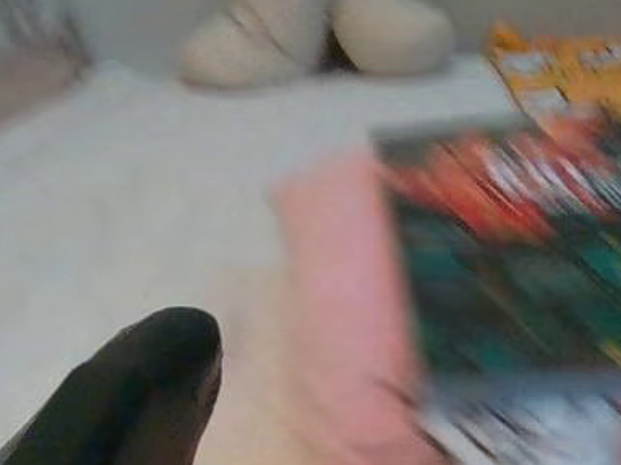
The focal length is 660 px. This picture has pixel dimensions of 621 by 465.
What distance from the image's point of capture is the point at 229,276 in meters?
0.542

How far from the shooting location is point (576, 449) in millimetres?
192

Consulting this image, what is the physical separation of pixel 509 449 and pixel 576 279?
8.1 centimetres

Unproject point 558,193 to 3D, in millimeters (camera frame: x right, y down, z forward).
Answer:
(113, -18, 295)

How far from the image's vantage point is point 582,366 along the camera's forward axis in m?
0.212

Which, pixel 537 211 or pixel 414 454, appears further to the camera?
pixel 537 211

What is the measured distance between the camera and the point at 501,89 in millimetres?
992

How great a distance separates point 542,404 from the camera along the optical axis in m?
0.204

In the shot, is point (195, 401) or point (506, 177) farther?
point (506, 177)

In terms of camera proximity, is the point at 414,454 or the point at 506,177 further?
the point at 506,177

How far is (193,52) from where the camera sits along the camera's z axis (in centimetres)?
112.4

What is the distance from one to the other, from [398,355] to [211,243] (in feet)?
1.293

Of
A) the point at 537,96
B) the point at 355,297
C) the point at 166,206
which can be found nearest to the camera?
the point at 355,297

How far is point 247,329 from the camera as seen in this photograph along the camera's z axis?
46.9 centimetres

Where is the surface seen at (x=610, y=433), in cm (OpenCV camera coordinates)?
(9.4, 6.3, 19.5)

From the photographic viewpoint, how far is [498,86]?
101.3cm

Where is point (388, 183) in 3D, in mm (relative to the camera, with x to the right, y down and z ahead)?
(38, -23, 323)

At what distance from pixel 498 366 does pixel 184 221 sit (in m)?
0.470

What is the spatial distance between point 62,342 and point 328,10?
805mm

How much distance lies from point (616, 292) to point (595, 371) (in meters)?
0.038

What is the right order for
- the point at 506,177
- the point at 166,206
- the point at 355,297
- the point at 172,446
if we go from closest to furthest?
1. the point at 172,446
2. the point at 355,297
3. the point at 506,177
4. the point at 166,206

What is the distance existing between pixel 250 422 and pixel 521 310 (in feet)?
0.663

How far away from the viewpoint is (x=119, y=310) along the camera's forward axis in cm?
50.8
